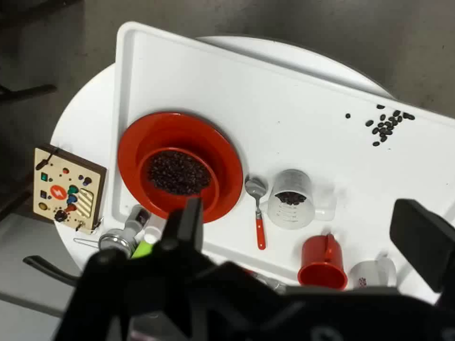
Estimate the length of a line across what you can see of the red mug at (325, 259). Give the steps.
True size: about 8.3 cm
Endpoints: (301, 257), (342, 262)
Apparent size = sqrt((342 - 301)^2 + (262 - 257)^2) = 41 px
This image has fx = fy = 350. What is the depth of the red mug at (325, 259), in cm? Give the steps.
Depth = focal length * true size / apparent size = 350 * 8.3 / 41 = 70.9 cm
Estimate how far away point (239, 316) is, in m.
0.08
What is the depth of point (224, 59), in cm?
57.7
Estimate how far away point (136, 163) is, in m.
0.71
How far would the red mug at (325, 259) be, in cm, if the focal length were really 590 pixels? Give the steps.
Depth = focal length * true size / apparent size = 590 * 8.3 / 41 = 119.4 cm
